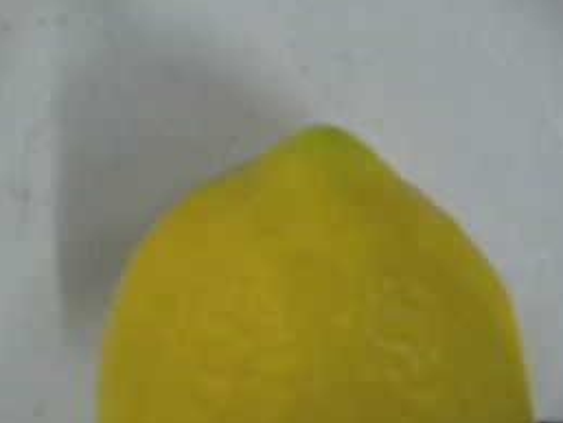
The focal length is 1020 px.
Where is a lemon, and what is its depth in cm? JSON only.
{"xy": [312, 367], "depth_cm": 12.3}
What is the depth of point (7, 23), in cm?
16.4
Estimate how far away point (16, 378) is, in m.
0.182
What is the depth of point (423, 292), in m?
0.126
